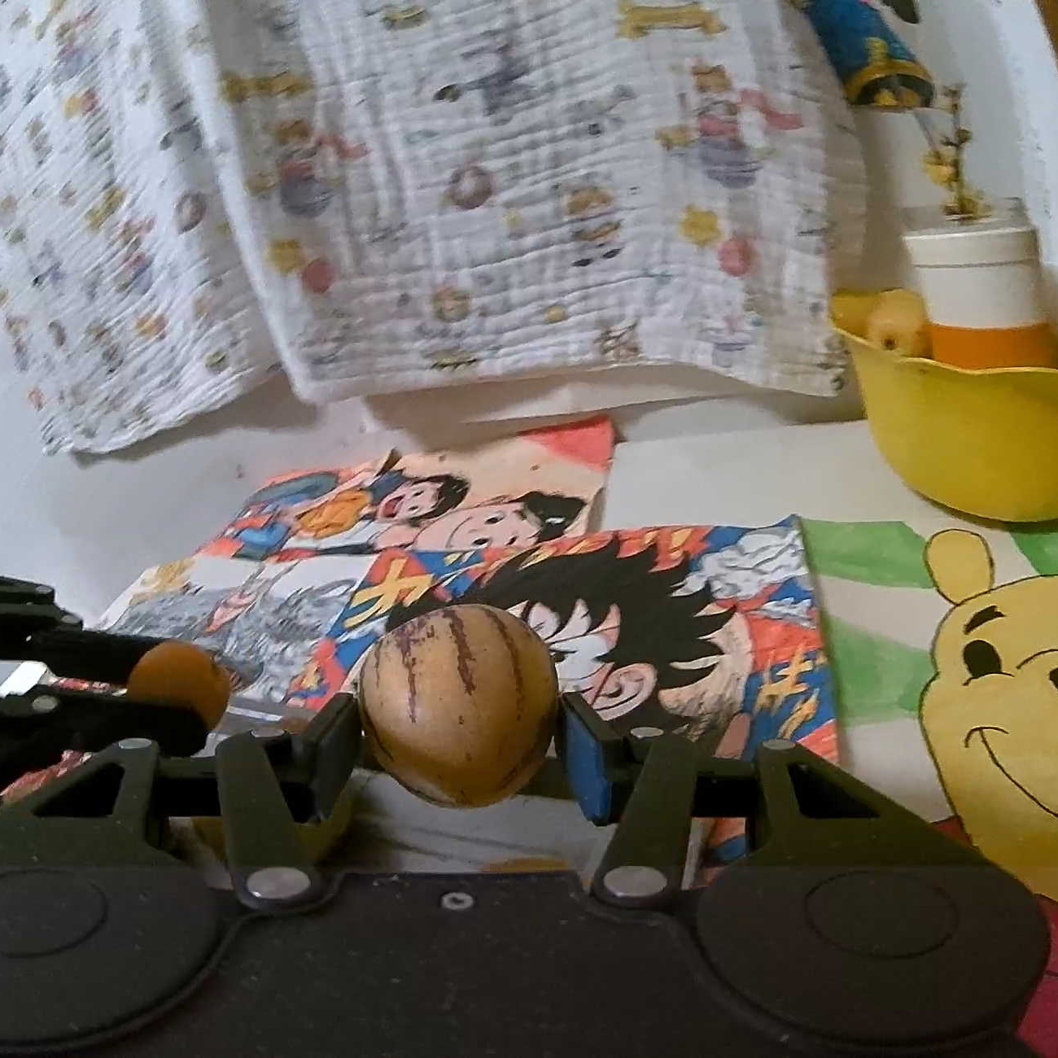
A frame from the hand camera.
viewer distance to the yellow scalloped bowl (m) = 0.22
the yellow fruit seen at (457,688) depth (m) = 0.13
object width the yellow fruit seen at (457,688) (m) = 0.04
